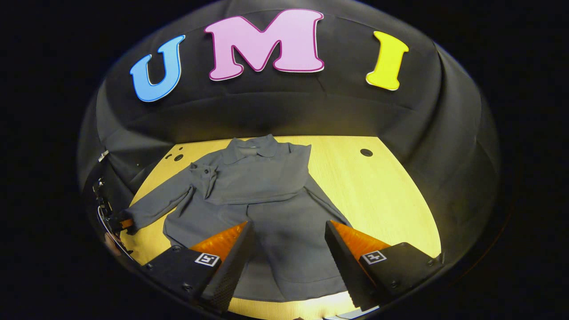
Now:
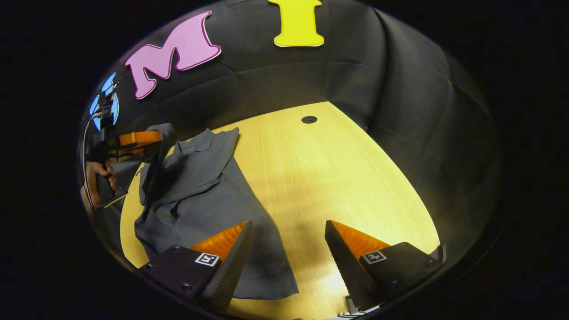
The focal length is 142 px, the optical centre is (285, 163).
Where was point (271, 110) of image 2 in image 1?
[333, 134]
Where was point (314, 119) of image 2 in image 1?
[371, 153]
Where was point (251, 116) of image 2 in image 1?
[314, 134]
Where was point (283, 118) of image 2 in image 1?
[343, 145]
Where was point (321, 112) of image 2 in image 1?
[374, 147]
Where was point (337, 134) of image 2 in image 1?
[388, 169]
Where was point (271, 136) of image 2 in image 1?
[339, 159]
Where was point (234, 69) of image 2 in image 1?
[324, 89]
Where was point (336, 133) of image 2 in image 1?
[387, 168]
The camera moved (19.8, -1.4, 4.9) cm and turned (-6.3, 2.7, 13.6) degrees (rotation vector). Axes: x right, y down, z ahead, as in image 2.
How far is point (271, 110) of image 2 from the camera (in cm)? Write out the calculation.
Match in image 1: (333, 134)
Lens distortion: too large to triangulate
Depth by eye ~ 55.5 cm
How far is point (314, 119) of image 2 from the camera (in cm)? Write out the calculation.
Match in image 1: (371, 153)
Lens distortion: too large to triangulate
Depth by eye ~ 46.8 cm
